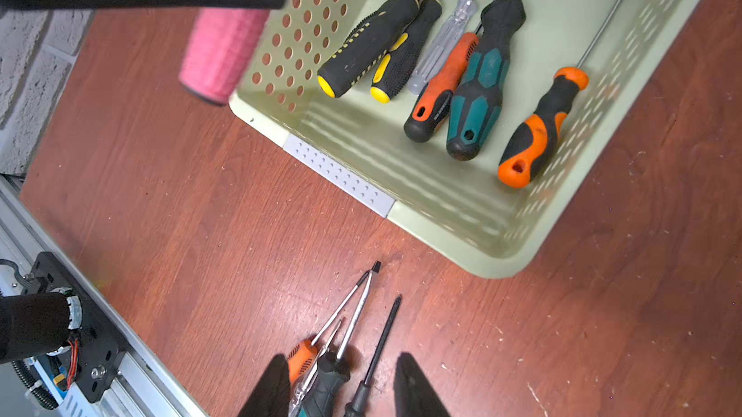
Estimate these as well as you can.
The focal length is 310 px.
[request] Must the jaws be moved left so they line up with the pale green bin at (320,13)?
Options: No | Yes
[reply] Yes
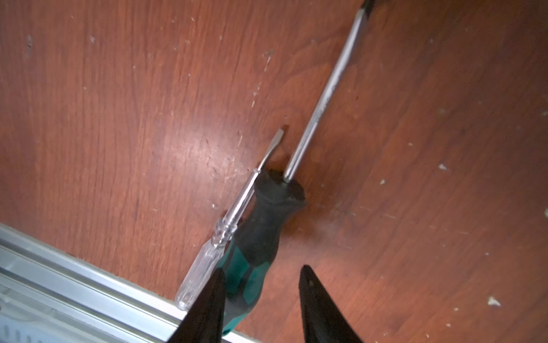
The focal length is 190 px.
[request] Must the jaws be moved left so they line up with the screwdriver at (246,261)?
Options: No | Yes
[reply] Yes
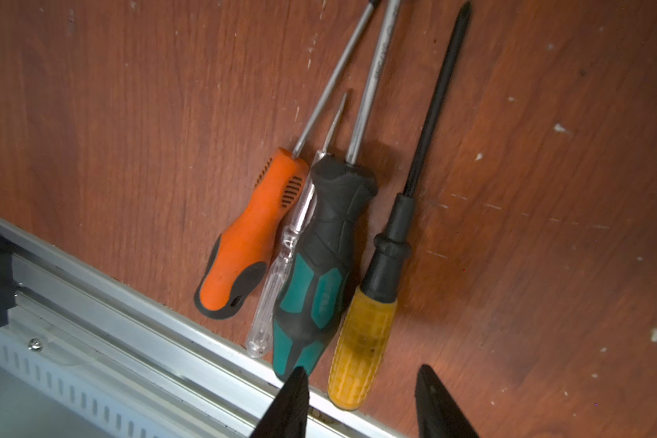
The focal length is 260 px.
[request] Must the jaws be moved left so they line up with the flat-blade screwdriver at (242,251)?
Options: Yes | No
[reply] Yes
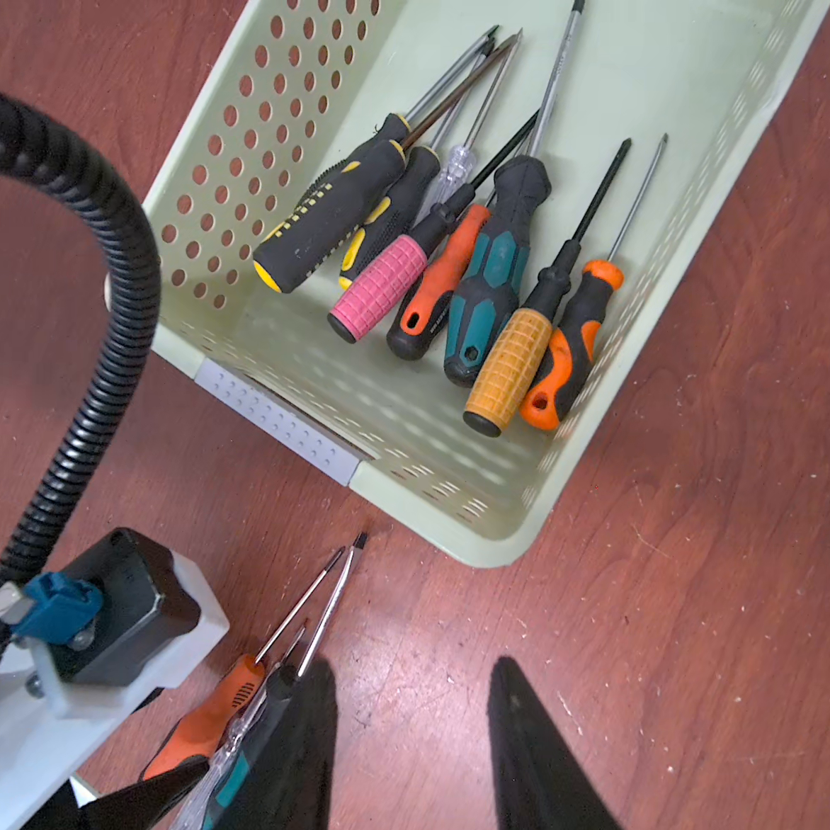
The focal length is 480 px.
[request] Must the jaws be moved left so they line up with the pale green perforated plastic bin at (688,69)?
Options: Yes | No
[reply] No
